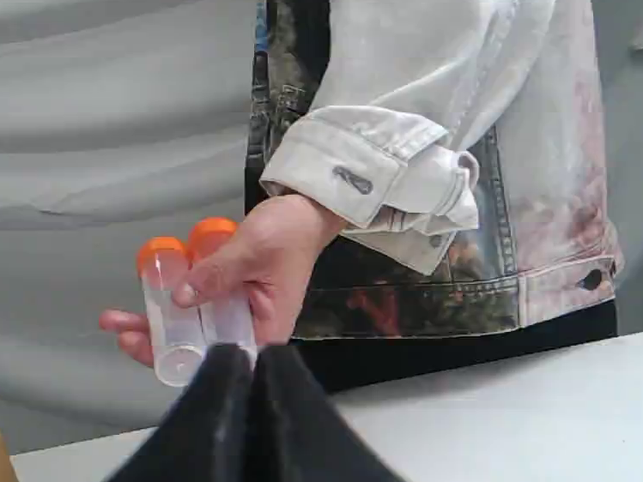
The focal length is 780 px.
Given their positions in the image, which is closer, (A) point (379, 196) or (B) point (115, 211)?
(A) point (379, 196)

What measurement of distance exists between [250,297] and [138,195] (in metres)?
0.56

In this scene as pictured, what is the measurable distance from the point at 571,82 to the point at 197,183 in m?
0.48

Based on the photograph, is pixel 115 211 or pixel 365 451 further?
pixel 115 211

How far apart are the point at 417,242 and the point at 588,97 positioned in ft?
0.67

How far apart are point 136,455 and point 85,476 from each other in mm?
605

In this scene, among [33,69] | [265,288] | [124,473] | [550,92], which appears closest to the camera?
[124,473]

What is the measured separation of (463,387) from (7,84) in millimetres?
645

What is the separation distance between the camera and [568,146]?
619 millimetres

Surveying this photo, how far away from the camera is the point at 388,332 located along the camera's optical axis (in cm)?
63.2

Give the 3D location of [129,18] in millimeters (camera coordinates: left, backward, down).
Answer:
(231, -913, -268)

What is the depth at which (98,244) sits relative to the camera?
95.0 cm

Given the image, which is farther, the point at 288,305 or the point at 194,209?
the point at 194,209

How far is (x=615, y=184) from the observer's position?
1154mm

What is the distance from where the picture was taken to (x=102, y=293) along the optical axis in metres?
0.96

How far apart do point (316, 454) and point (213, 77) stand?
88.2cm

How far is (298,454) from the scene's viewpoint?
0.08 metres

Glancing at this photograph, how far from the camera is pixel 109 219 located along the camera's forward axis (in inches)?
37.25

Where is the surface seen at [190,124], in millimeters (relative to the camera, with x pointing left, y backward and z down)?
(160, -938, -142)

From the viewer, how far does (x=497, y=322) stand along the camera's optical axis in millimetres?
619

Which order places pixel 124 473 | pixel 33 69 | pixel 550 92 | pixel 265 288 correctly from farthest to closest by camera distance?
pixel 33 69, pixel 550 92, pixel 265 288, pixel 124 473

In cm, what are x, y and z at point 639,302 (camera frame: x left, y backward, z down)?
(-45.9, -119.1, 8.8)

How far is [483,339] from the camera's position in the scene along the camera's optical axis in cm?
66.5
